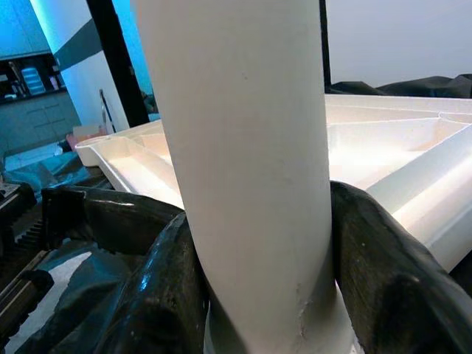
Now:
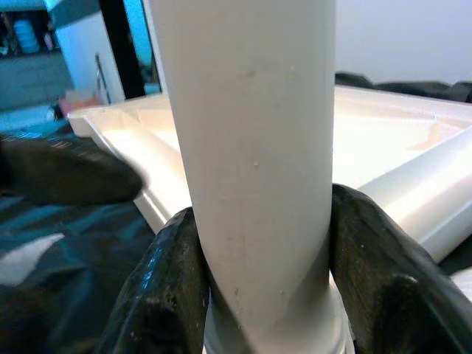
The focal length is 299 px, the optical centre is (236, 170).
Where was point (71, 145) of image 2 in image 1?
moved
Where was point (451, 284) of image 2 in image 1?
on the gripper
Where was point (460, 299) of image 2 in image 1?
on the gripper
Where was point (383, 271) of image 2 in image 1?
on the gripper
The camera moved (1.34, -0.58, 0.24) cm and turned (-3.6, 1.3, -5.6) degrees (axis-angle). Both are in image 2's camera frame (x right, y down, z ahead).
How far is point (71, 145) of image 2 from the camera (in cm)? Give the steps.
Same point in image 1: it moved, so can't triangulate
Estimated depth ≈ 11.5 cm
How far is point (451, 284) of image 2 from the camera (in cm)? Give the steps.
Same point in image 1: it moves with the camera, so can't triangulate
Estimated depth ≈ 5.6 cm
